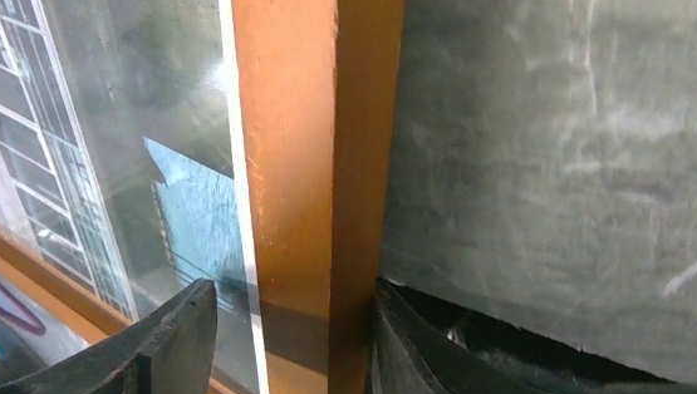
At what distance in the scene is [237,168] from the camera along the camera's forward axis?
0.391 ft

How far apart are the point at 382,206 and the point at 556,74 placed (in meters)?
0.04

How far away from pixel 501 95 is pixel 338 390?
0.278 feet

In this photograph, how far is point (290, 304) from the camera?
0.419ft

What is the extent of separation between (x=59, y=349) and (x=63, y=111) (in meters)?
0.42

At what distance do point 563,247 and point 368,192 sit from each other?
41 millimetres

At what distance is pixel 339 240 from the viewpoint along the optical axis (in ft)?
0.37

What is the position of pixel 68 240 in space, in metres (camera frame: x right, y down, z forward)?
(-0.117, 0.018, 0.219)

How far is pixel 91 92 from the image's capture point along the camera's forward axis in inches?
6.29

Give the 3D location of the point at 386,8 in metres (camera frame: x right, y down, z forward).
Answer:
(0.006, -0.032, 0.093)

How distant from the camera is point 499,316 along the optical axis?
0.14m

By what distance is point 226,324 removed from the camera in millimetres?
168

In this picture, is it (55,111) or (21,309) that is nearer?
(55,111)

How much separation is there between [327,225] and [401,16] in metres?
0.04

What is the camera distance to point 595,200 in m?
0.10

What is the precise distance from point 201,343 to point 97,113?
0.09 meters

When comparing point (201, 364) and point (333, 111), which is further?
point (201, 364)

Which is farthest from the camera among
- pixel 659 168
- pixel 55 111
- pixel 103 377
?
pixel 55 111

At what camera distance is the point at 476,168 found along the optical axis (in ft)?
0.38

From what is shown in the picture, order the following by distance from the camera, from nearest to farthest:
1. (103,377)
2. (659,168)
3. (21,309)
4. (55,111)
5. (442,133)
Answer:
(103,377), (659,168), (442,133), (55,111), (21,309)

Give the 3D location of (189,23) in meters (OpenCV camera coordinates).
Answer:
(-0.036, -0.040, 0.123)

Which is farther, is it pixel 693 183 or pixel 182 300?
pixel 182 300

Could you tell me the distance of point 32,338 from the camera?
22.18 inches
